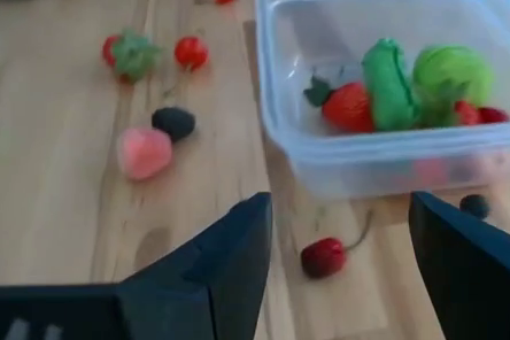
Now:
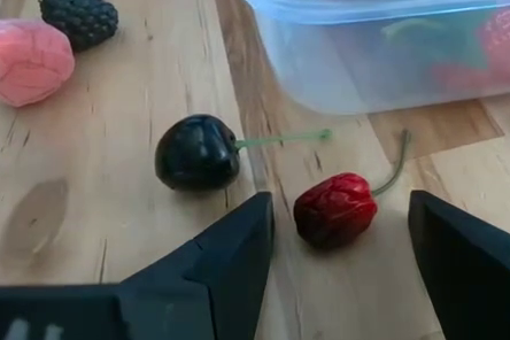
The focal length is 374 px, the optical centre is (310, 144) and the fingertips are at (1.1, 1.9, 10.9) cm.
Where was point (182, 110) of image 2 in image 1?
[235, 188]
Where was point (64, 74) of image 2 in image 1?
[167, 161]
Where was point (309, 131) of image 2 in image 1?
[313, 207]
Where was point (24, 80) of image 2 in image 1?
[146, 167]
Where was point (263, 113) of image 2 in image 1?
[285, 193]
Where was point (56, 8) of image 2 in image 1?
[163, 120]
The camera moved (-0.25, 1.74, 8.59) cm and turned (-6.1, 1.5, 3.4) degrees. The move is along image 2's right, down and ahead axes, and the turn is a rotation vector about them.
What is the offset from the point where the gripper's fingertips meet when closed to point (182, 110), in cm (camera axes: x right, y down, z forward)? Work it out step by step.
In image 1: (235, 188)
Lens distortion: small
Without the rotation = (235, 188) rotated by (6.1, -1.5, -3.4) degrees = (227, 153)
Disparity in x = 227 - 182 = 45 px
Pixels from centre = 227 - 310 = -83 px
Depth = (focal length * move right - pixels from centre * move ahead) / disparity = (374 * (-0.25) - (-83) * 8.59) / 45 = (-93.5 - (-712.97)) / 45 = 619.47 / 45 = 13.8 cm
Right of the camera = (x - centre x) * depth / focal length = (182 - 310) * 13.8 / 374 = -4.7 cm
Down from the camera = (y - centre y) * depth / focal length = (110 - 144) * 13.8 / 374 = -1.3 cm
From the fingertips = (right, down, depth) - fingertips = (-4.7, -1.3, 13.8) - (1.1, 1.9, 10.9) = (-5.8, -3.2, 2.9) cm
Between the fingers? no
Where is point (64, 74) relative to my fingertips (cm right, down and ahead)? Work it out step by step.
In image 1: (167, 161)
Lens distortion: small
Without the rotation = (167, 161) rotated by (6.1, -1.5, -3.4) degrees = (156, 130)
Disparity in x = 156 - 64 = 92 px
Pixels from centre = 156 - 310 = -154 px
Depth = (focal length * move right - pixels from centre * move ahead) / disparity = (374 * (-0.25) - (-154) * 8.59) / 92 = (-93.5 - (-1322.86)) / 92 = 1229.36 / 92 = 13.4 cm
Right of the camera = (x - centre x) * depth / focal length = (64 - 310) * 13.4 / 374 = -8.8 cm
Down from the camera = (y - centre y) * depth / focal length = (74 - 144) * 13.4 / 374 = -2.5 cm
From the fingertips = (right, down, depth) - fingertips = (-8.8, -2.5, 13.4) - (1.1, 1.9, 10.9) = (-9.9, -4.4, 2.5) cm
Between the fingers? no
